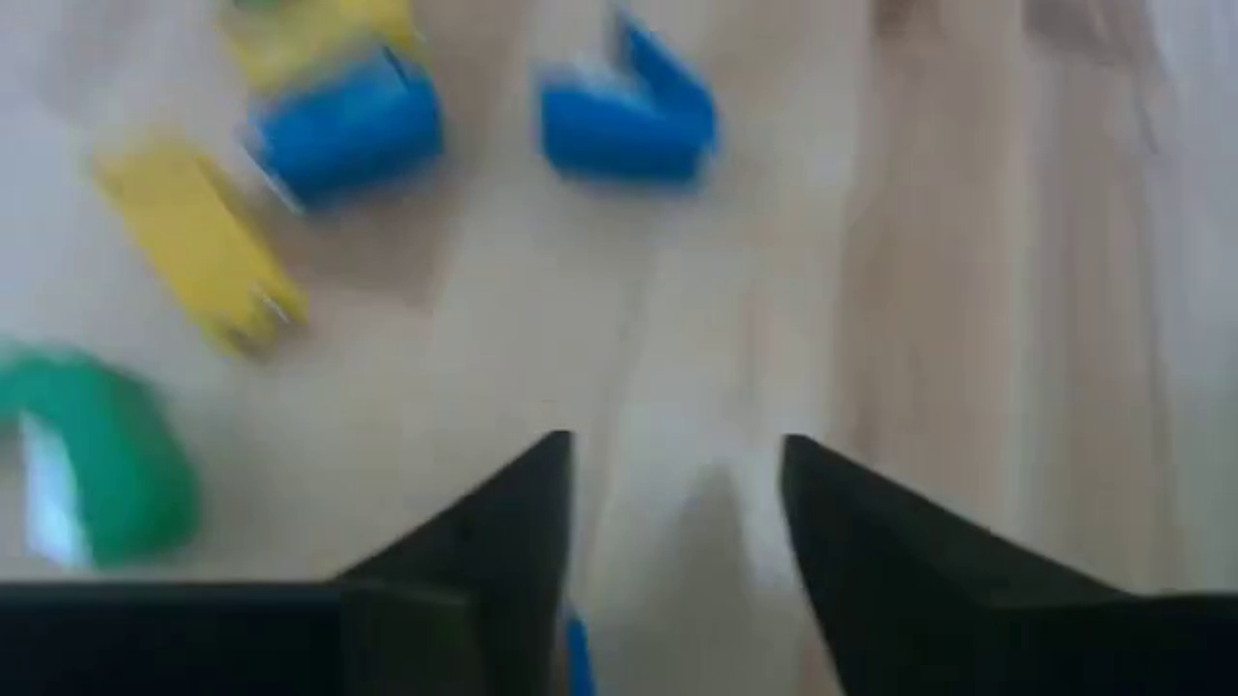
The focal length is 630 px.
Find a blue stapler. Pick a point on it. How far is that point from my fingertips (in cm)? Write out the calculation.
Where the fingertips would meet: pixel (681, 459), depth ≈ 10.9 cm
Blue stapler: pixel (629, 128), depth ≈ 13.3 cm
Ahead = object depth - fingertip depth = 13.3 - 10.9 = 2.4 cm
Right of the fingertips ≈ -0.9 cm
Down from the fingertips ≈ -6.6 cm
Distance = sqrt(ahead^2 + right^2 + down^2) = sqrt(2.4^2 + (-0.9)^2 + (-6.6)^2) = 7.1 cm
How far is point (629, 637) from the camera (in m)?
0.119
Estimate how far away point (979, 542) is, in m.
0.068
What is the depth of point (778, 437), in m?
0.133
